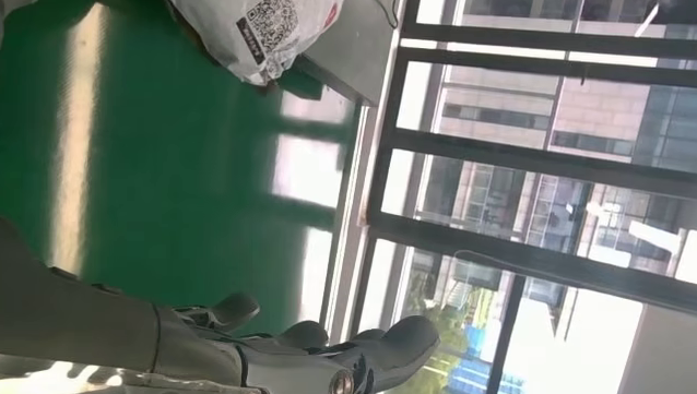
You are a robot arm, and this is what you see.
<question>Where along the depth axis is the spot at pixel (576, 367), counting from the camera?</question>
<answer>roughly 8.9 feet</answer>
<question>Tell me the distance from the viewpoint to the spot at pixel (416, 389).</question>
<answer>roughly 10.2 feet</answer>
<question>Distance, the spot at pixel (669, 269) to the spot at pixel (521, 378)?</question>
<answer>roughly 3.2 feet</answer>
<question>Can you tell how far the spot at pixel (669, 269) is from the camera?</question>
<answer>roughly 8.3 feet</answer>
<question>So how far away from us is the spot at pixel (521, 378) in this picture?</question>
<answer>roughly 9.3 feet</answer>
